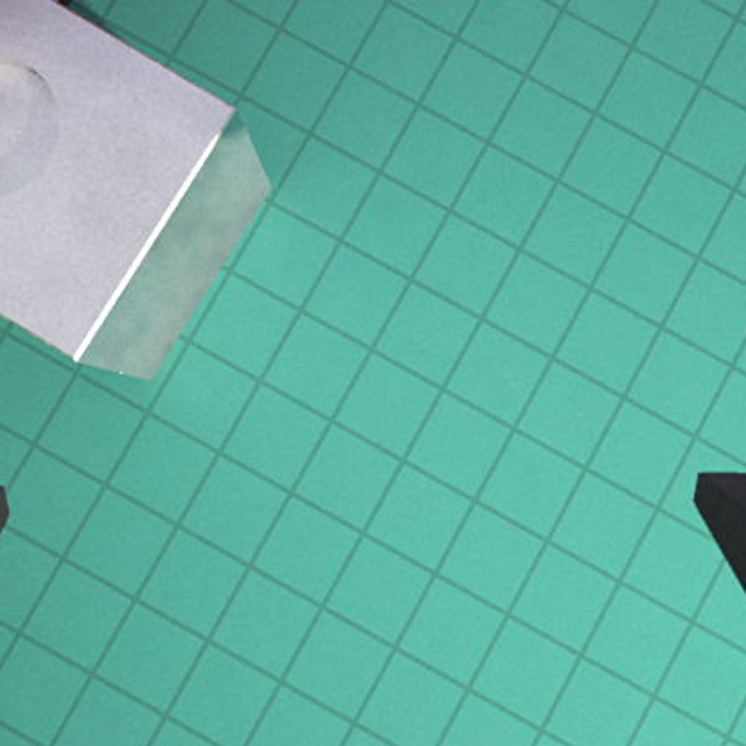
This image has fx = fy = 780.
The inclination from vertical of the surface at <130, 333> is 0°.
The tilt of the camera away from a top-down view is 5°.
